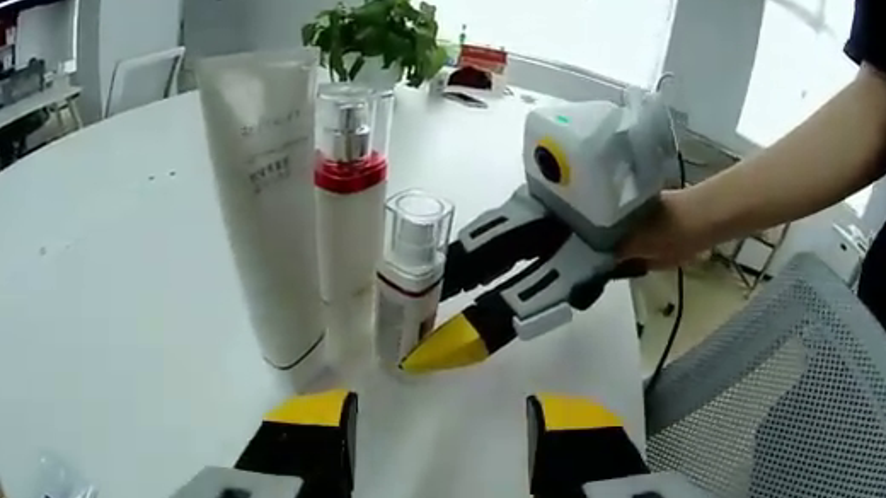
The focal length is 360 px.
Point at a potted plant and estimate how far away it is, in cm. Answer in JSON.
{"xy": [373, 43], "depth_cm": 76.6}
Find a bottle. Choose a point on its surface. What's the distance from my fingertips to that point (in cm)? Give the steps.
Where the fingertips would meet: at (437, 373), depth ≈ 12.4 cm
Bottle: at (419, 217), depth ≈ 16.4 cm
Ahead = object depth - fingertip depth = 16.4 - 12.4 = 4.0 cm
Right of the fingertips ≈ -0.9 cm
Down from the fingertips ≈ -5.8 cm
Distance = √(ahead² + right² + down²) = √(4.0² + (-0.9)² + (-5.8)²) = 7.1 cm
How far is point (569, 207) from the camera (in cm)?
19.4
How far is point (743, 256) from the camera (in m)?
2.096
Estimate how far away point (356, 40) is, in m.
0.759
